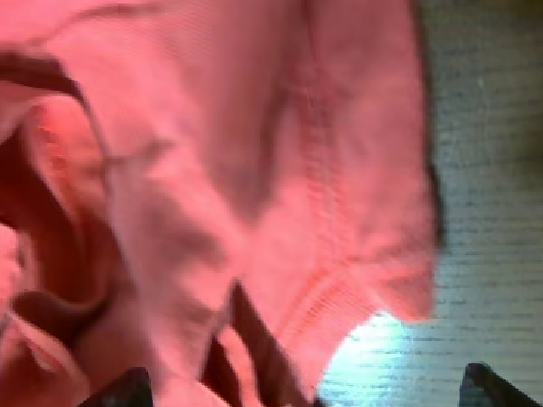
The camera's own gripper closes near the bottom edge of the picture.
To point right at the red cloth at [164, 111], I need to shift 34 mm left and 49 mm up.
